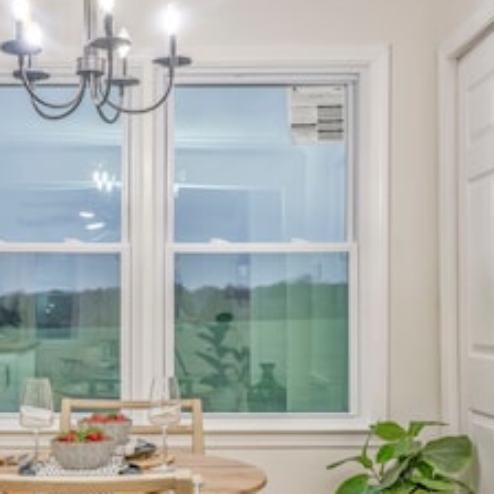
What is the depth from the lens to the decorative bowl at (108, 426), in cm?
245.5
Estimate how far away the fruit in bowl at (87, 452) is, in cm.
220.7
